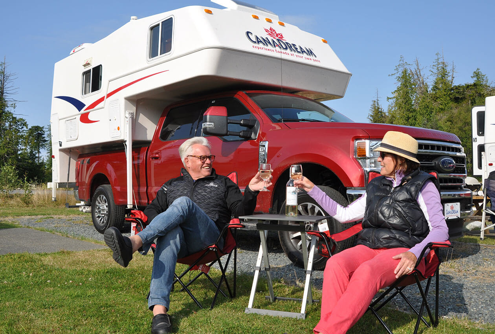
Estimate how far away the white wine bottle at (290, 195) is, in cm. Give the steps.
Edge pixels: (291, 178), (291, 216)
Real size ≈ 25.9 cm
Apparent size = 216 - 178 = 38 px
Focal length ≈ 480 px
Depth = focal length * real size / apparent size = 480 * 25.9 / 38 = 327.2 cm
